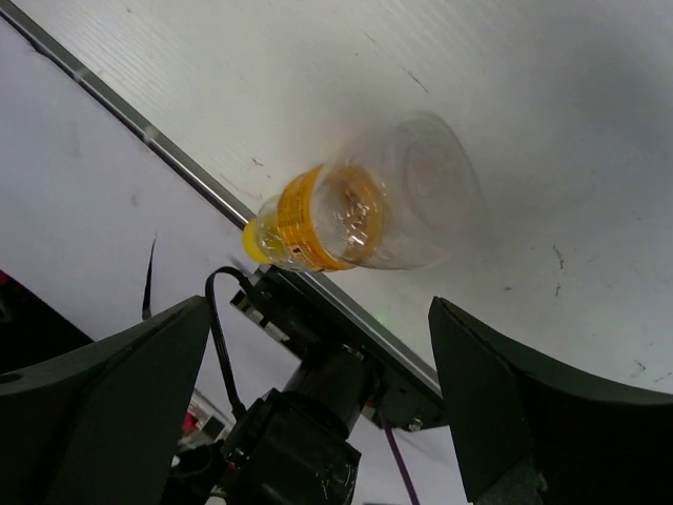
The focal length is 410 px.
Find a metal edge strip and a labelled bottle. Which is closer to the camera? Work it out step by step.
Metal edge strip: at (45, 44), depth ≈ 28.6 cm
Labelled bottle: at (395, 200), depth ≈ 17.4 cm
Depths: 17.4 < 28.6
Closer to the camera: labelled bottle
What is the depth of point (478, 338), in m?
0.103
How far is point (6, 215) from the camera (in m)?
0.536
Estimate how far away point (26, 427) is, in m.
0.062
